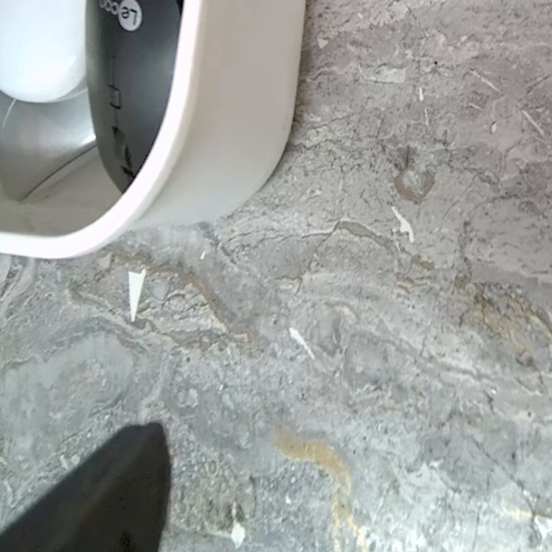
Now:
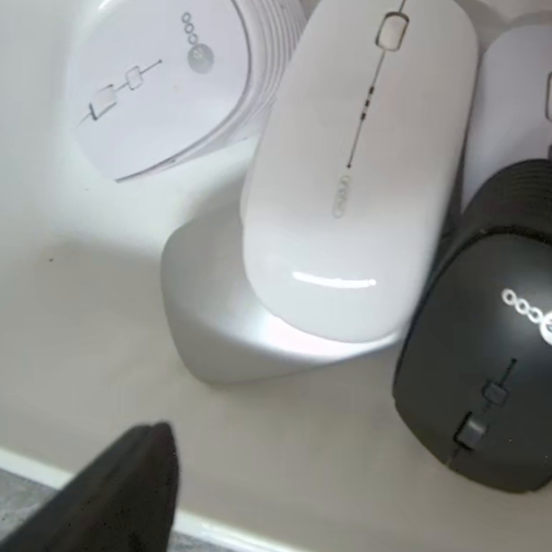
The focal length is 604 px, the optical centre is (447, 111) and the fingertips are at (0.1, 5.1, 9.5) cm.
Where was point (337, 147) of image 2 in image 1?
out of view
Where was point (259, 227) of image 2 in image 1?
out of view
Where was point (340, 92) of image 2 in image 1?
out of view
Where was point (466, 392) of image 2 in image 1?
[105, 108]
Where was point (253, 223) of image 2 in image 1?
out of view
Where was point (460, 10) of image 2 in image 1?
out of view
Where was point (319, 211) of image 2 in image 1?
out of view
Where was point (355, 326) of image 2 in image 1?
[50, 81]
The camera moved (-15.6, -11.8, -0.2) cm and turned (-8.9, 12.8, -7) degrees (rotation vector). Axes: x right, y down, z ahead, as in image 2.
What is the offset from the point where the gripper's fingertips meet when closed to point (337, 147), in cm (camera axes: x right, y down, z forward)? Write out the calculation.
Match in image 1: out of view, so can't triangulate
Depth by eye ≈ 17.3 cm
Right of the camera = (x − centre x) × depth / focal length = (337 − 447) × 17.3 / 604 = -3.2 cm
Down from the camera = (y − centre y) × depth / focal length = (147 − 111) × 17.3 / 604 = 1.0 cm
Offset = (right, down, depth) − fingertips = (-3.2, 1.0, 17.3) − (0.1, 5.1, 9.5) = (-3.3, -4.1, 7.8) cm
Between the fingers? no
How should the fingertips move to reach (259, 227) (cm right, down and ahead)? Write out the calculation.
Match in image 1: out of view, so can't triangulate
Depth by eye ≈ 17.3 cm
Right of the camera ≈ -5.4 cm
Down from the camera ≈ 3.1 cm
Offset = (right, down, depth) − fingertips = (-5.4, 3.1, 17.3) − (0.1, 5.1, 9.5) = (-5.5, -2.0, 7.8) cm
Between the fingers? no
